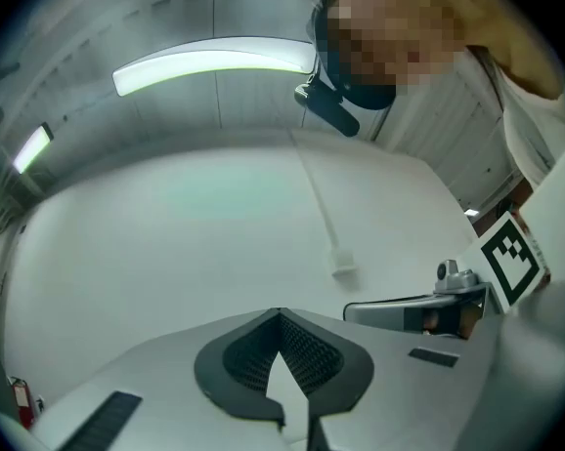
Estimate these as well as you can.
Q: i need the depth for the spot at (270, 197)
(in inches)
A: Roughly 26.2 in.
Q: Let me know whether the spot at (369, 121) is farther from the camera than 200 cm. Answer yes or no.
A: No.
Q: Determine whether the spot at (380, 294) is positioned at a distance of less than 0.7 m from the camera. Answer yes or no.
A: Yes.
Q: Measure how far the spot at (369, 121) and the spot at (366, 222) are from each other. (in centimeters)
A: Roughly 120.6 cm.
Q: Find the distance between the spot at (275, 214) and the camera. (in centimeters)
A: Roughly 61.6 cm.
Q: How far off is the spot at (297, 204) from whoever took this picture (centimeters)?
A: Roughly 66.2 cm.
